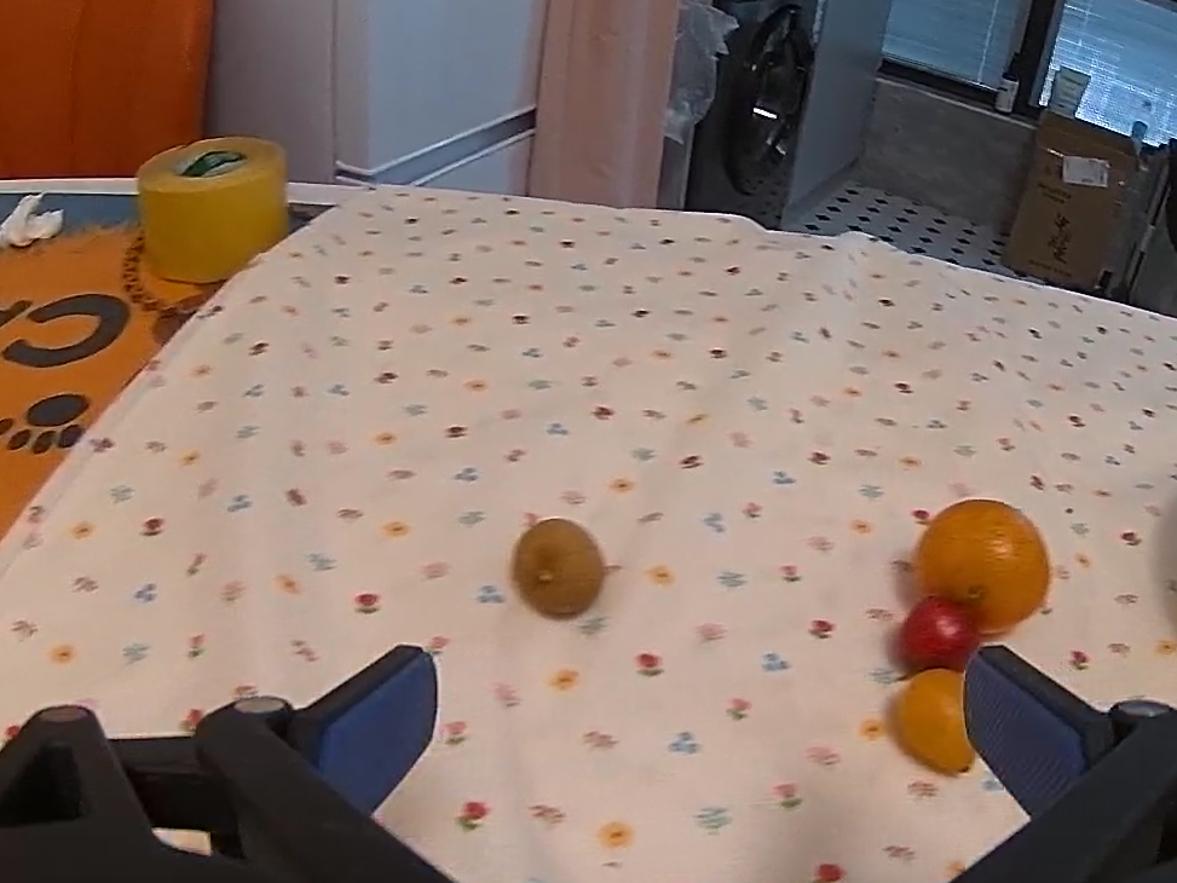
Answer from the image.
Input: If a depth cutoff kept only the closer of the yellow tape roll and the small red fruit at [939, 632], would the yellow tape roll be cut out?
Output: yes
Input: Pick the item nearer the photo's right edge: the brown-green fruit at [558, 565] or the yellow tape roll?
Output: the brown-green fruit
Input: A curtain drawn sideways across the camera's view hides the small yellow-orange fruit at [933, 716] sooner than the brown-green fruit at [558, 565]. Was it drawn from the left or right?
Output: right
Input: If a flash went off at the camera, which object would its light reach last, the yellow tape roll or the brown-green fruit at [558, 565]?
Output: the yellow tape roll
